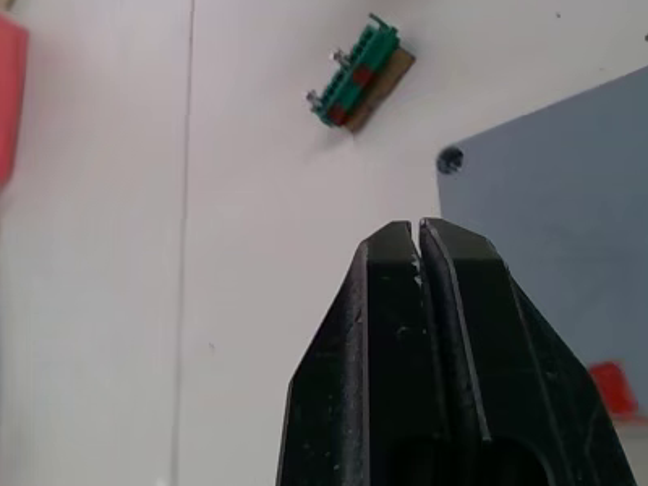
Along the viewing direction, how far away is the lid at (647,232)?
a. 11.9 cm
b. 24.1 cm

a

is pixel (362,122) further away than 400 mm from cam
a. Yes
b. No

b

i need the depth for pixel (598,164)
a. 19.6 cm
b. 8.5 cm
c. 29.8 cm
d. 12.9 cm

d

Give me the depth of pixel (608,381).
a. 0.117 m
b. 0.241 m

a

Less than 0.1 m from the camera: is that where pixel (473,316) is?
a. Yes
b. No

a

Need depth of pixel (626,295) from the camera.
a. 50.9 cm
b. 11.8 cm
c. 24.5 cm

b

